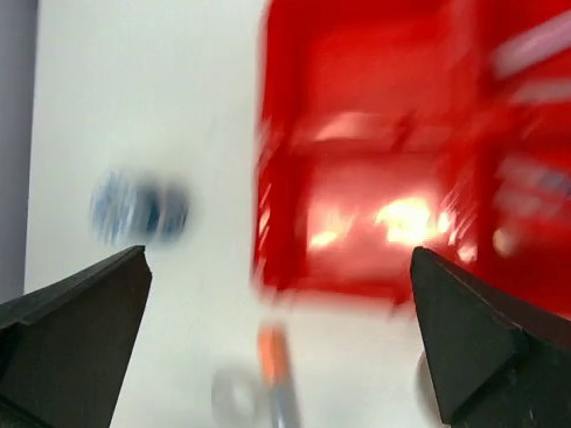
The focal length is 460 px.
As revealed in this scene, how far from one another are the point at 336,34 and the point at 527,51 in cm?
16.0

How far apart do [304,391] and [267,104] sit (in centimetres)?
25.2

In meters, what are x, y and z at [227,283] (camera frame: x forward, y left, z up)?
(0.449, 0.057, -0.068)

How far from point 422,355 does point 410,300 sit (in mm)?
87

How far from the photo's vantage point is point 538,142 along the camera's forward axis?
308 millimetres

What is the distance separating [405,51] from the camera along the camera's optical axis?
14.73 inches

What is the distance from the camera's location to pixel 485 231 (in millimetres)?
283

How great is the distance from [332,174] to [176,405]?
11.15 inches

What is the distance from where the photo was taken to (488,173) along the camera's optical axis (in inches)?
11.60

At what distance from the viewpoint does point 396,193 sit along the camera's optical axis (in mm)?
373

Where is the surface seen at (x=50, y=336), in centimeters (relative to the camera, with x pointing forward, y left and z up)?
(9.3, 4.7, -2.5)

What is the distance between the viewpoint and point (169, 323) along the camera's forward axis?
1.574ft

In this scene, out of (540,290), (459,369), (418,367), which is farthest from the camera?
(418,367)

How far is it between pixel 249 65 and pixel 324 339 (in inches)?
10.60

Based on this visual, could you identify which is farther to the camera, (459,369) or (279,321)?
(279,321)

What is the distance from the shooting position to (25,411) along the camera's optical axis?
85 mm

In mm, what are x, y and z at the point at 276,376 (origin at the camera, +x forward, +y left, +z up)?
(416, 8, -146)

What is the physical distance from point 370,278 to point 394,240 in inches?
1.45

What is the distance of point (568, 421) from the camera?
0.207 feet

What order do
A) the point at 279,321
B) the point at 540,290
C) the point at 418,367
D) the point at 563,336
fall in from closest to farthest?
the point at 563,336, the point at 540,290, the point at 418,367, the point at 279,321

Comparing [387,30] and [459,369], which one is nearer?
[459,369]

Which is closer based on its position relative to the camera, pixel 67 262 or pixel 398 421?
pixel 398 421

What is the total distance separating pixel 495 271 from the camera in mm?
303
